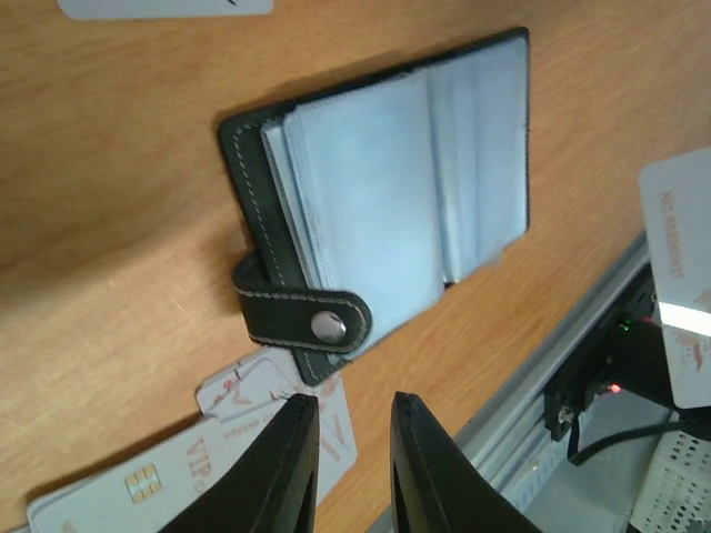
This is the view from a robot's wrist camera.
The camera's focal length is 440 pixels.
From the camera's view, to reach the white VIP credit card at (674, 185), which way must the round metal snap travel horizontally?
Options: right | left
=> right
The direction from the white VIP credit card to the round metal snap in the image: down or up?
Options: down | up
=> down
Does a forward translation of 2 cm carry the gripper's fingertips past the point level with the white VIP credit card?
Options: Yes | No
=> No
